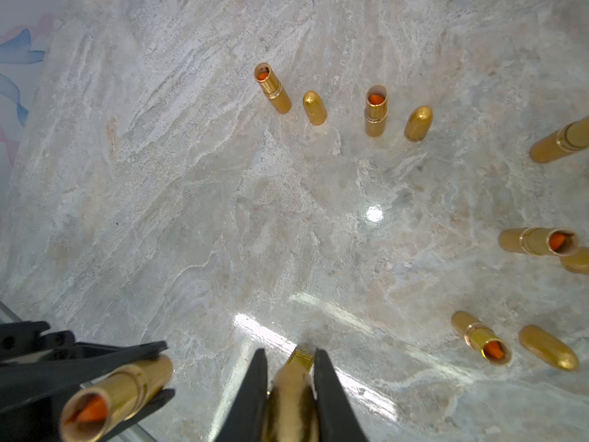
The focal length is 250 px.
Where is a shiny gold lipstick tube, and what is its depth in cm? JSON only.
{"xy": [578, 135], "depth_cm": 16.2}
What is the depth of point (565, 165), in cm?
20.1
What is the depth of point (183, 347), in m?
0.297
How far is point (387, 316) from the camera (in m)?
0.233
